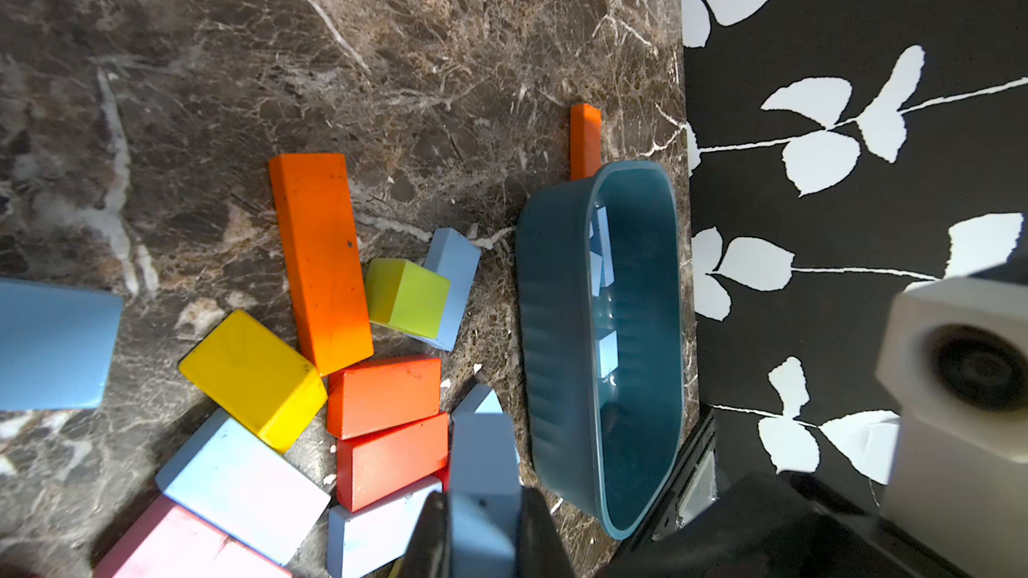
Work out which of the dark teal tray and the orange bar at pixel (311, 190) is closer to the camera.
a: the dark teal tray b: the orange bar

b

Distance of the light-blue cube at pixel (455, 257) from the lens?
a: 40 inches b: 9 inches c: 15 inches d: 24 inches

b

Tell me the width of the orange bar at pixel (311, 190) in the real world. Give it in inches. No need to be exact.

1 inch.

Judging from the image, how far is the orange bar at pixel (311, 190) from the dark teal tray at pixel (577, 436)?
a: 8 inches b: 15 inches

a

